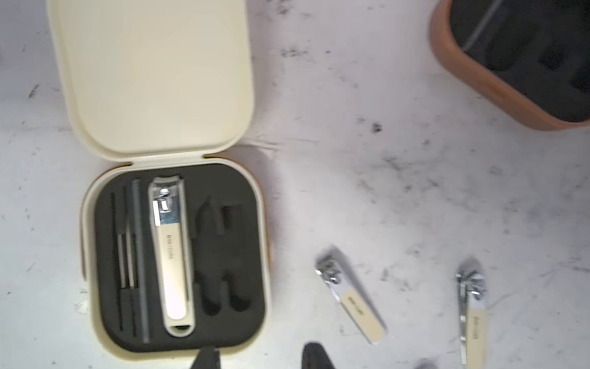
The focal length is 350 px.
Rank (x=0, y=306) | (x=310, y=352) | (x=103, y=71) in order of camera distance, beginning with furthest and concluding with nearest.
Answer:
(x=0, y=306), (x=103, y=71), (x=310, y=352)

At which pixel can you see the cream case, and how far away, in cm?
(150,48), 18.6 cm

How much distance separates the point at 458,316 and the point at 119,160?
219 millimetres

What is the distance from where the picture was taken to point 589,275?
228 mm

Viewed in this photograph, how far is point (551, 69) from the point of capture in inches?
8.23

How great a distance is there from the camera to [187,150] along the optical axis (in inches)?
7.68

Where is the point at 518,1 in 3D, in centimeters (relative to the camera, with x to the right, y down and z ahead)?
(12.5, -9.7, 20.7)

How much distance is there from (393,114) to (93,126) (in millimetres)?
180

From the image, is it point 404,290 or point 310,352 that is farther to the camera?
point 404,290

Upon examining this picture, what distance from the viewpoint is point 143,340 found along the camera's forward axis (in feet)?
0.639

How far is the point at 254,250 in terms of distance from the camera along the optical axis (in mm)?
201

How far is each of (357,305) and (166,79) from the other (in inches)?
6.52

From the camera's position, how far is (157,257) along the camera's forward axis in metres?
0.195

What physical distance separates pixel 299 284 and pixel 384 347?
0.204ft

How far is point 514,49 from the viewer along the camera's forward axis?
0.208m

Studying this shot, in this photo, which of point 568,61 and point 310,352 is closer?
point 310,352

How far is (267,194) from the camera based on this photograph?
0.215 meters

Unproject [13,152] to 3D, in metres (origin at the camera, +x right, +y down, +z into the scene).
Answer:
(-0.184, -0.019, 0.206)
